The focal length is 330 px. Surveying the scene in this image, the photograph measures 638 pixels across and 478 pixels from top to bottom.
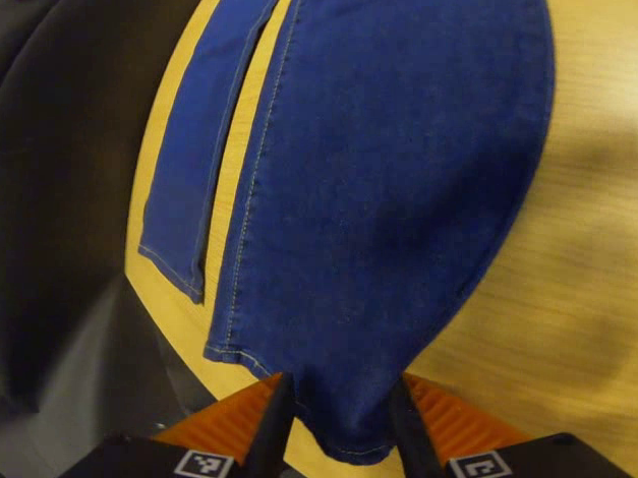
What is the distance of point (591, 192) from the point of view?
0.08 m

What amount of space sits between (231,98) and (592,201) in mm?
248

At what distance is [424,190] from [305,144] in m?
0.08

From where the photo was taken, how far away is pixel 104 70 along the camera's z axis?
0.30m

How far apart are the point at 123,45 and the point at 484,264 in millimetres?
481

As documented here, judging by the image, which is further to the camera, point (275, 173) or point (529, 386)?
point (275, 173)

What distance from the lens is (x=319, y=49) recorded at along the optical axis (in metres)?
0.16

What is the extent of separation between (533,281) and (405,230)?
5.7 centimetres

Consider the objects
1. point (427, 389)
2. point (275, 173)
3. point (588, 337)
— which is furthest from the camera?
point (275, 173)

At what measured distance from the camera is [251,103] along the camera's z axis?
0.705 ft

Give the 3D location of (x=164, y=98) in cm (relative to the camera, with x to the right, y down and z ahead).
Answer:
(-20.9, -20.9, 36.0)

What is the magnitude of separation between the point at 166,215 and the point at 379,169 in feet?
0.83

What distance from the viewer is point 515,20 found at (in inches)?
3.33

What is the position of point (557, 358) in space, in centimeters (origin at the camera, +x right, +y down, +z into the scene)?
(8.4, 5.0, 8.6)

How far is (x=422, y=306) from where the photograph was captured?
12.4cm

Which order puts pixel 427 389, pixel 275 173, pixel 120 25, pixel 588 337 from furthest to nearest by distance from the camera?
pixel 120 25 → pixel 275 173 → pixel 427 389 → pixel 588 337

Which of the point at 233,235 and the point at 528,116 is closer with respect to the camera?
the point at 528,116

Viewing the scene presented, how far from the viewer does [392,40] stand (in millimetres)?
127

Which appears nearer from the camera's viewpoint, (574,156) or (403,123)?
(574,156)

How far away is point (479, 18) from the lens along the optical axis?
0.312 feet

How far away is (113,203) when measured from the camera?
0.40m

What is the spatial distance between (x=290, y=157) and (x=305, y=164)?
1.4cm

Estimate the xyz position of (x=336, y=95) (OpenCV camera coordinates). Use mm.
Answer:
(8, -85, 153)
